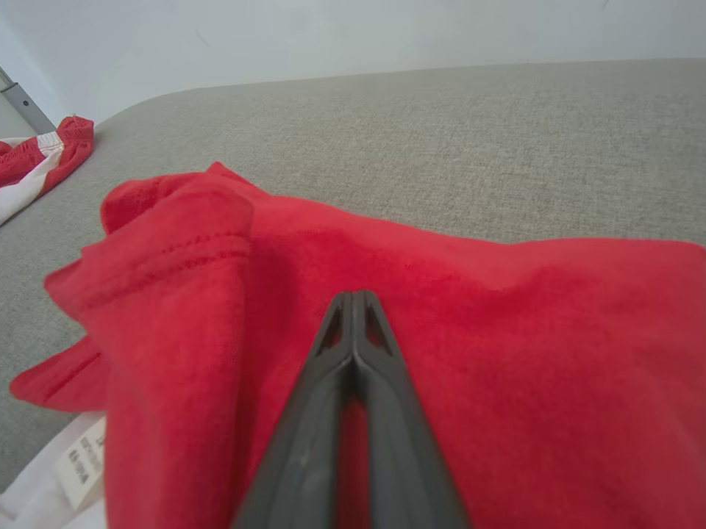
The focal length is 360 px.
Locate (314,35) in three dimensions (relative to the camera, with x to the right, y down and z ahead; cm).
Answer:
(-5.1, -30.5, 47.7)

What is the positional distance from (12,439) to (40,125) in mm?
991

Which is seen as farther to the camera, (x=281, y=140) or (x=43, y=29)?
(x=43, y=29)

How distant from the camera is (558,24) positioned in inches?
13.80

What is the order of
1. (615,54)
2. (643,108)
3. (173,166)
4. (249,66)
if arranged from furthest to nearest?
(249,66), (615,54), (173,166), (643,108)

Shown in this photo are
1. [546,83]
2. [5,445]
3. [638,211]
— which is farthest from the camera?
[546,83]

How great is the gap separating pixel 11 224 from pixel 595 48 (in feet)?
1.830

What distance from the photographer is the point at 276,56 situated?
1.727ft

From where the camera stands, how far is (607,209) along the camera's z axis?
134mm

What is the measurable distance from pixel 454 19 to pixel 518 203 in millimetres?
348

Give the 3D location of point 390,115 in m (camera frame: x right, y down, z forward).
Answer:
(0.024, -0.096, 0.231)

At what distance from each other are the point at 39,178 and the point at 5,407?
22.5 centimetres

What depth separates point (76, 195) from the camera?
28.0 cm

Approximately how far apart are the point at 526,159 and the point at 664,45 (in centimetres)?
31.3

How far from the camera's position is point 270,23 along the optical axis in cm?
49.4

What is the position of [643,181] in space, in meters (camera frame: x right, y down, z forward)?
(0.117, -0.034, 0.139)

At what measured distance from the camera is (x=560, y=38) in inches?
14.11

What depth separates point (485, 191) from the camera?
15.8 centimetres

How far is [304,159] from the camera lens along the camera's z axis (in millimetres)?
215

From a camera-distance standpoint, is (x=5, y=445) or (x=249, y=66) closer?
(x=5, y=445)

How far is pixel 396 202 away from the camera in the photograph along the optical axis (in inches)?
6.58

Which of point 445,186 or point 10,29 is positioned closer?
point 445,186

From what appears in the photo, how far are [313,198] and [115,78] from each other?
2.567 ft
